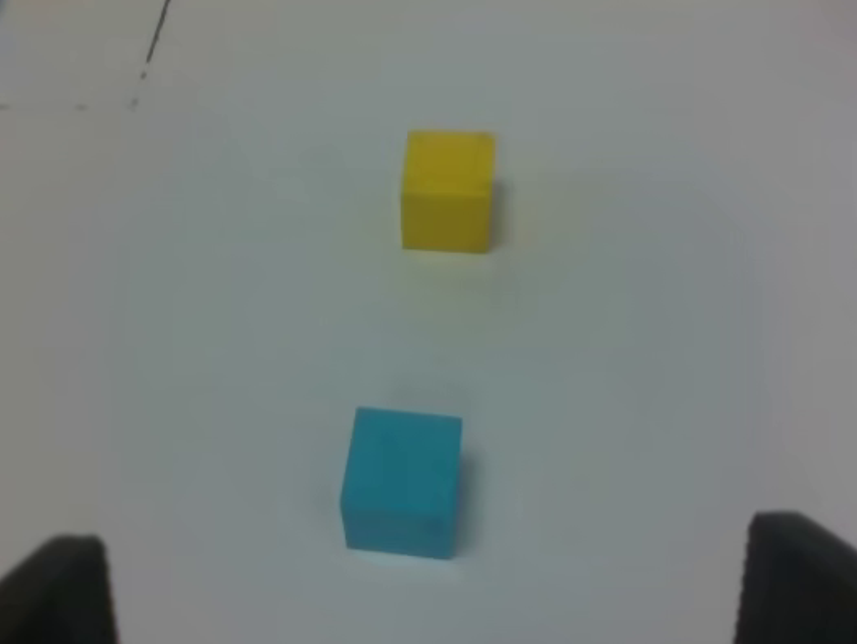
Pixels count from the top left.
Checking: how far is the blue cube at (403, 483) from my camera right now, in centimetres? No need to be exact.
roughly 34 cm
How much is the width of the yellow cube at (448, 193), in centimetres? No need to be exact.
roughly 4 cm
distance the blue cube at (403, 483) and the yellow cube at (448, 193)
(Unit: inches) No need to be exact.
roughly 6 in
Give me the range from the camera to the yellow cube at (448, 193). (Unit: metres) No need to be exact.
roughly 0.43 m
